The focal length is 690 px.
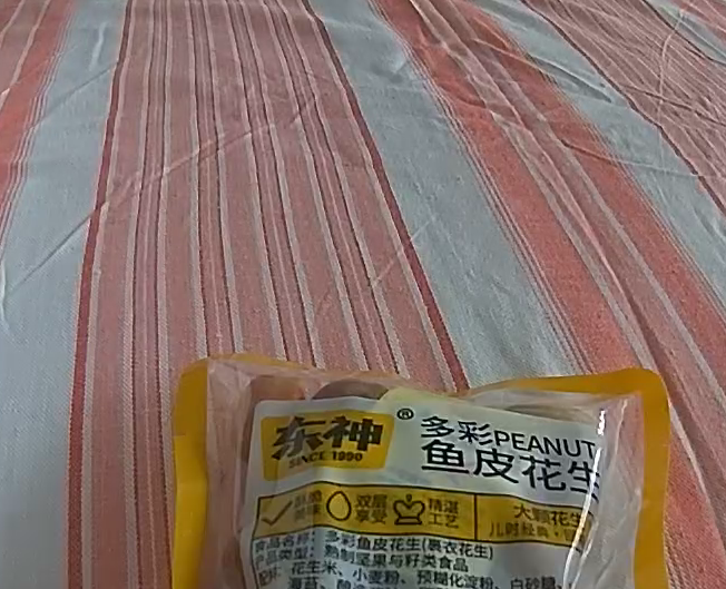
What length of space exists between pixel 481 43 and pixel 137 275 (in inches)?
7.04

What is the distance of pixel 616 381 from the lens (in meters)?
0.143

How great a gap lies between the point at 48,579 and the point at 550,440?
0.093 meters

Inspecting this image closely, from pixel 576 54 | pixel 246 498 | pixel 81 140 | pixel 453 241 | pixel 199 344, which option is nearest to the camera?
pixel 246 498

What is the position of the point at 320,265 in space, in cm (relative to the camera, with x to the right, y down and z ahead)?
(-1.0, -0.7, 17.0)

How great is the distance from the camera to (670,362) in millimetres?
153

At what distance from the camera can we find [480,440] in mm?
107

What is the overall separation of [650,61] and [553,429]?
0.775 feet

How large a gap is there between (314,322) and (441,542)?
73 mm

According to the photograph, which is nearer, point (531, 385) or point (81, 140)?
point (531, 385)

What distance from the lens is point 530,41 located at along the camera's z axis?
0.921 ft

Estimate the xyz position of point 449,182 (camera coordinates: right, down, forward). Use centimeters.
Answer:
(2.5, -3.3, 19.7)

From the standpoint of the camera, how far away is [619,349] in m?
0.155

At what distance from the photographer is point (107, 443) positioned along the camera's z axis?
130 millimetres

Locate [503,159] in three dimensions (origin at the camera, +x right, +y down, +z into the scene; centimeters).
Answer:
(4.4, -4.3, 20.9)

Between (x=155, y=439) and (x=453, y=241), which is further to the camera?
(x=453, y=241)

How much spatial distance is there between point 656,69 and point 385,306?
0.202 m

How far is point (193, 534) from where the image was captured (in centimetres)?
11.3

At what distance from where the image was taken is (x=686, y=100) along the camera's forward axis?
259mm

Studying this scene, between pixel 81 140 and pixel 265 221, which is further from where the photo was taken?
pixel 81 140

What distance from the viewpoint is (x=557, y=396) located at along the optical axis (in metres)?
0.131

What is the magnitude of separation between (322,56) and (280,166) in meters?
0.080

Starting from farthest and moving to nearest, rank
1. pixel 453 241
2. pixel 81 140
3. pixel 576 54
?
pixel 576 54, pixel 81 140, pixel 453 241
